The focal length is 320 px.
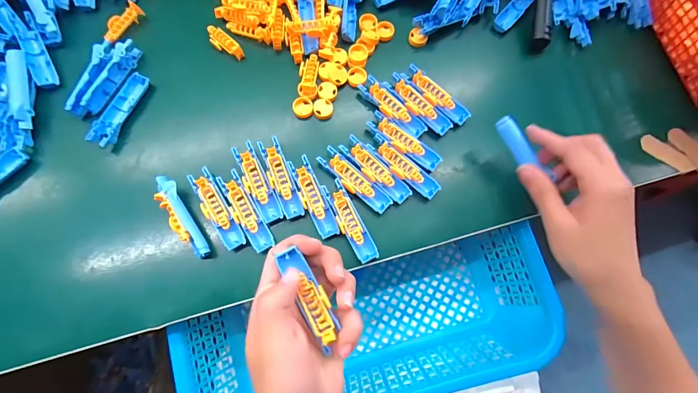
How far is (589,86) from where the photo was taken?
34.4 centimetres

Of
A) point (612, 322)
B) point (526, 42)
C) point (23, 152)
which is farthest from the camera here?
point (526, 42)

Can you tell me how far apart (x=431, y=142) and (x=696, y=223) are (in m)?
1.213

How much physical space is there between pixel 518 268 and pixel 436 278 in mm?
91

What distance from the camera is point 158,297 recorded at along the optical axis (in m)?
0.276

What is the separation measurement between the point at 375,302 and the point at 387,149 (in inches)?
7.46

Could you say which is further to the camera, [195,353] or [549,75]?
[549,75]

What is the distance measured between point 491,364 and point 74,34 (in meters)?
0.530

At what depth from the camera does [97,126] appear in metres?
0.296

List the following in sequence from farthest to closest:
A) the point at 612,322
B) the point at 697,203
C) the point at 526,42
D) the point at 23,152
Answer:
the point at 697,203
the point at 526,42
the point at 23,152
the point at 612,322

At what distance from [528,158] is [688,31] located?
221mm

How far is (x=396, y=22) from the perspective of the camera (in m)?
0.364

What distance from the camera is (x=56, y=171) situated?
11.73 inches

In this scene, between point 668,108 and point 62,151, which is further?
point 668,108

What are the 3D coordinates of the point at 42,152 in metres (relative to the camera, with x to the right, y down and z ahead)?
(-0.287, -0.041, 0.303)

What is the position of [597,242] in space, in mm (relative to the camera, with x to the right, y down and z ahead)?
(181, 34, 236)

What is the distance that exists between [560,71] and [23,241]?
0.539m

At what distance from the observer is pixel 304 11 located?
1.110ft

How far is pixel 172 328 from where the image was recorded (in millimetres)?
293

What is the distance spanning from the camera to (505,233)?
1.141 ft

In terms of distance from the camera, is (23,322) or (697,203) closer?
(23,322)

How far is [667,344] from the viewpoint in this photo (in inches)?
9.53

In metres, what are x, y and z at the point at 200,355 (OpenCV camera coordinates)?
(-0.144, 0.155, 0.312)
